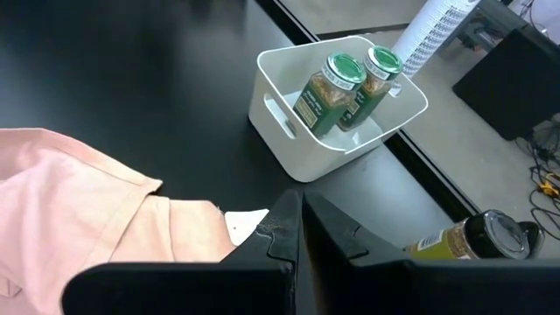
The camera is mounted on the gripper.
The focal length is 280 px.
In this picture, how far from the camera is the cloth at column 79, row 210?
222 millimetres
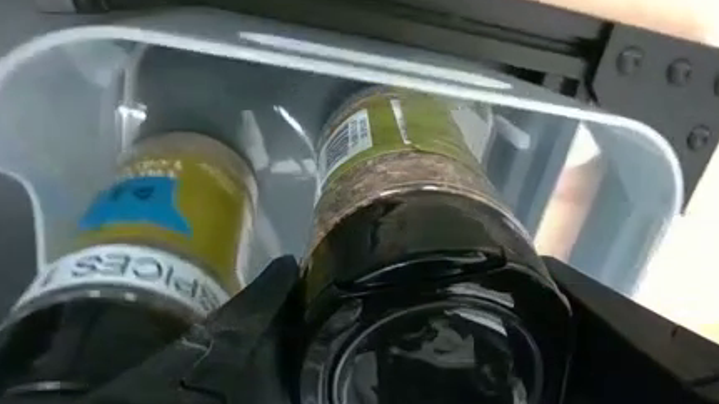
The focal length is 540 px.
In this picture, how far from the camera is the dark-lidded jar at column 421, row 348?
77 millimetres
